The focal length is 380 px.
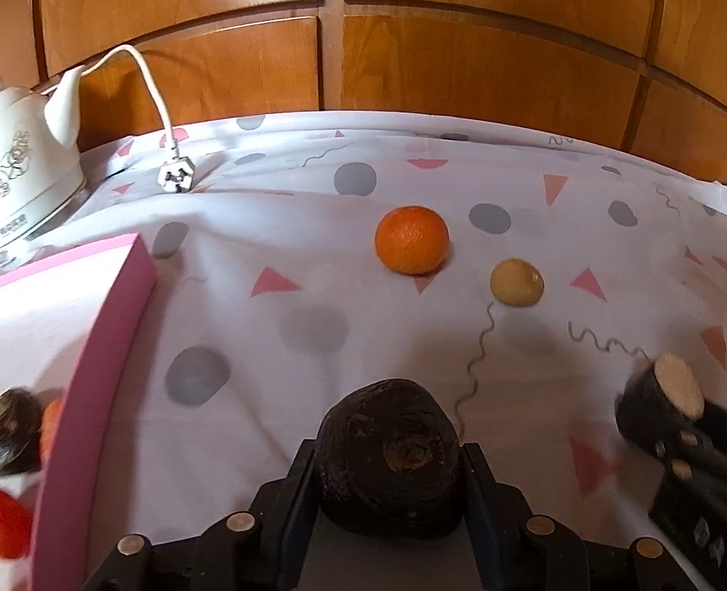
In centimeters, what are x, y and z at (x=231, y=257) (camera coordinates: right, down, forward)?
(-7.7, -2.4, 21.3)

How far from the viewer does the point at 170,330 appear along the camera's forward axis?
0.17 meters

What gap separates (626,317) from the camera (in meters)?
0.19

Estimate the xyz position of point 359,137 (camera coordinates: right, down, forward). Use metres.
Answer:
(-0.006, -0.162, 0.364)

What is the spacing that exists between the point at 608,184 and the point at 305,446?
33.9 cm

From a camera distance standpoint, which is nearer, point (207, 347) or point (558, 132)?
point (207, 347)

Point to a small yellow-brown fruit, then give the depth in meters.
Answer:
[517,282], 0.181 meters

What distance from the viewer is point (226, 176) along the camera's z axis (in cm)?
31.4

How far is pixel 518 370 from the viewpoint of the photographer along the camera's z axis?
0.513ft

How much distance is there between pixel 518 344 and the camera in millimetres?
169

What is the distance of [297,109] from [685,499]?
1.485 ft

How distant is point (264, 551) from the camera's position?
0.06 meters

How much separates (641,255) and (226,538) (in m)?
0.32

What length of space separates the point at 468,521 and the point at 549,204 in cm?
26.5

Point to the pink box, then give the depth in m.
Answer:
[85,378], 0.114 m

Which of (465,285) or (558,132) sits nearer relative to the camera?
(465,285)

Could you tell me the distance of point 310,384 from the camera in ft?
0.48

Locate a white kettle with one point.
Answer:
(14, 168)

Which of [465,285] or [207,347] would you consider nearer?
[207,347]

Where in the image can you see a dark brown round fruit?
[393,452]

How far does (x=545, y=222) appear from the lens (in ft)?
0.85
